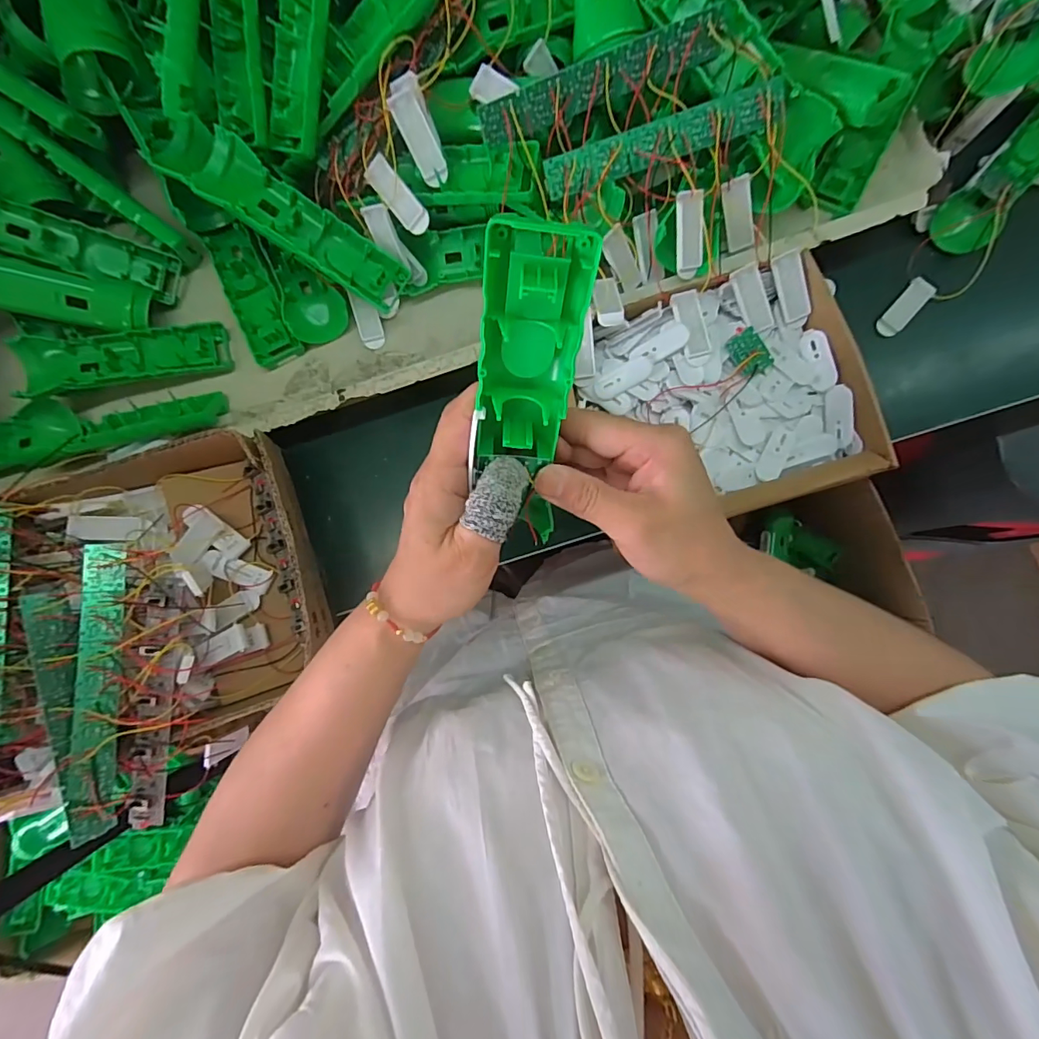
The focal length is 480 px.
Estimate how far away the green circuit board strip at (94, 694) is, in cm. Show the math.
Edges: (102, 544), (89, 840)
Physical span: about 21.4 cm
Span in pixels = sqrt((102 - 89)^2 + (840 - 544)^2) = 296 px
Distance from the camera = focal length * physical span / span in pixels = 480 * 21.4 / 296 = 34.7 cm
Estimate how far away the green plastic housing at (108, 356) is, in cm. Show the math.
Edges: (22, 366), (228, 344)
Physical span: about 17.8 cm
Span in pixels = sqrt((228 - 22)^2 + (366 - 344)^2) = 207 px
Distance from the camera = focal length * physical span / span in pixels = 480 * 17.8 / 207 = 41.3 cm
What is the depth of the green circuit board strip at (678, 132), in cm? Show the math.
Edges: (544, 184), (784, 98)
Physical span: about 18.4 cm
Span in pixels = sqrt((784 - 544)^2 + (184 - 98)^2) = 255 px
Distance from the camera = focal length * physical span / span in pixels = 480 * 18.4 / 255 = 34.6 cm
